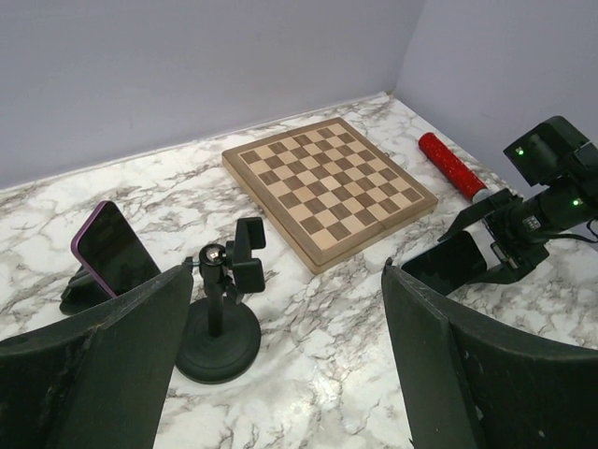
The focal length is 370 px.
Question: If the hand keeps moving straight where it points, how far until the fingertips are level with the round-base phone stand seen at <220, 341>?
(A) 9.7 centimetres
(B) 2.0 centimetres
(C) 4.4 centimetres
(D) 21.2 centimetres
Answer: (A) 9.7 centimetres

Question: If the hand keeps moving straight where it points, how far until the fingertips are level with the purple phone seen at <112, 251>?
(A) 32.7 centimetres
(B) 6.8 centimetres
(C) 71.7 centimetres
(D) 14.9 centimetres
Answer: (D) 14.9 centimetres

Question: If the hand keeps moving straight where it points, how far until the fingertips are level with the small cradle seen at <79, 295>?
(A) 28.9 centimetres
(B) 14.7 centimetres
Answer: (B) 14.7 centimetres

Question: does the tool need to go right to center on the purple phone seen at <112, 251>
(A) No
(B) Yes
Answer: (A) No

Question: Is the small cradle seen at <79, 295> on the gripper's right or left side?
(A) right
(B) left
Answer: (B) left

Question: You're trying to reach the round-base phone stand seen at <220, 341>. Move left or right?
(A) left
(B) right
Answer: (A) left

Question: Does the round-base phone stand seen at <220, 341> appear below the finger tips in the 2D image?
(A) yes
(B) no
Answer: (A) yes

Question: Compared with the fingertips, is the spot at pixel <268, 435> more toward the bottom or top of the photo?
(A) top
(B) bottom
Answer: (B) bottom

